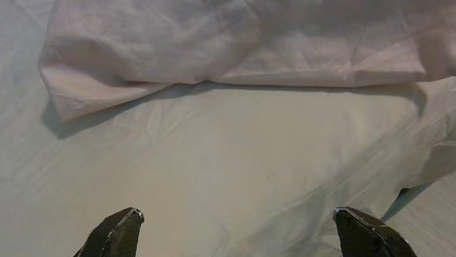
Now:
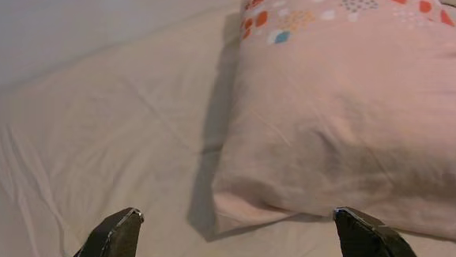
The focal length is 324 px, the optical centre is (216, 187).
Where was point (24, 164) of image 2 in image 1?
out of view
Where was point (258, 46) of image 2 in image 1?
out of view
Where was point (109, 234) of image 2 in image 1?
on the gripper
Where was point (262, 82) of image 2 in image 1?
out of view
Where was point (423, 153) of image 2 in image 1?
out of view
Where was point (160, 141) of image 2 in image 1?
[25, 42]
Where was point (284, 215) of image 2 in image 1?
[145, 91]
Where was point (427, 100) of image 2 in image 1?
out of view
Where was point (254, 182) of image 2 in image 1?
[84, 42]
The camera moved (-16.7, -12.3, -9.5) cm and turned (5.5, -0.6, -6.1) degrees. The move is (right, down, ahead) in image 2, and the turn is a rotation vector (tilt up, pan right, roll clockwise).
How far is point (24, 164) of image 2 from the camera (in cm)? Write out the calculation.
In image 1: out of view, so can't triangulate
Depth ≈ 63.8 cm
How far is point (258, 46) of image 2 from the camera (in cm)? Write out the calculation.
In image 1: out of view, so can't triangulate
Depth ≈ 50.6 cm
